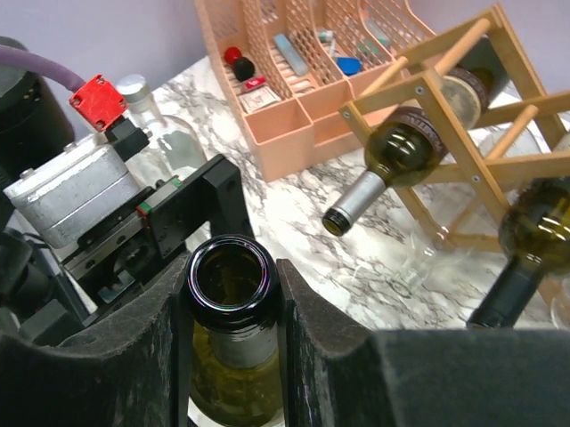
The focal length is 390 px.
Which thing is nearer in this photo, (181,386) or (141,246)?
(181,386)

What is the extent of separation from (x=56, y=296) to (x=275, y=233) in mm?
324

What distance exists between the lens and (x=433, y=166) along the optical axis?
398 millimetres

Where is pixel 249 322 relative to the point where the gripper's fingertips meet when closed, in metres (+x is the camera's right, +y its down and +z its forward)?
(0.007, 0.013, -0.034)

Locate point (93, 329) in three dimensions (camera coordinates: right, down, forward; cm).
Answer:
(-4.0, 2.5, 7.8)

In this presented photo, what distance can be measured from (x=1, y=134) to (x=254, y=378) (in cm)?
17.2

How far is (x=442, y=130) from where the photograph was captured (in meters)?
0.37

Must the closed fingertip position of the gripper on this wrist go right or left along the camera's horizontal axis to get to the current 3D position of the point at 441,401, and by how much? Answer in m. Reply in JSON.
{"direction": "right", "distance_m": 0.031}

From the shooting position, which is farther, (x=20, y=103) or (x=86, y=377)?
(x=20, y=103)

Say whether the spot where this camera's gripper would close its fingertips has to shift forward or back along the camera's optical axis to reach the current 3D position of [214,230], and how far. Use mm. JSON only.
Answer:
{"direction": "forward", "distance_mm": 105}

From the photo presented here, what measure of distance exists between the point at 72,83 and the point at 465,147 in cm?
32.4

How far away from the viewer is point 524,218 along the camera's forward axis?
350mm

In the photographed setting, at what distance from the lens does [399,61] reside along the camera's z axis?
1.565ft

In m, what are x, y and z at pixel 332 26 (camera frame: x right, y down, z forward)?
(0.090, -0.362, 0.755)

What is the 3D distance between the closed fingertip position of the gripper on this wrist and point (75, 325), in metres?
0.10

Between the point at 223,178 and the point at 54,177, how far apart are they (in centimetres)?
9.6

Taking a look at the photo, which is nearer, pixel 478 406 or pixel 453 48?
pixel 478 406

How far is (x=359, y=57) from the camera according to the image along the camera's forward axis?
27.51 inches

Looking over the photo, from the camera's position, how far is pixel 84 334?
73 millimetres

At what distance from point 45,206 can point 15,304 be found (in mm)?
432

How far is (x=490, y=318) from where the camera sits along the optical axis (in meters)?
0.31

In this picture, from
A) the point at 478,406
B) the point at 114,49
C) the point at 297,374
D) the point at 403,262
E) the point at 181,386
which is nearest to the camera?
the point at 478,406

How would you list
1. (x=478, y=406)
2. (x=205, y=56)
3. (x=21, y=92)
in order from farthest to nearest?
(x=205, y=56), (x=21, y=92), (x=478, y=406)

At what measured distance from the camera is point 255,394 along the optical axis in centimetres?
14.1

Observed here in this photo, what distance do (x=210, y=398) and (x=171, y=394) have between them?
51mm

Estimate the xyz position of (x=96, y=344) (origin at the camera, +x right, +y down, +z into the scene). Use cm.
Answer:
(-3.4, 2.3, 6.6)

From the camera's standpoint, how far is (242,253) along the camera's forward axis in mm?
123
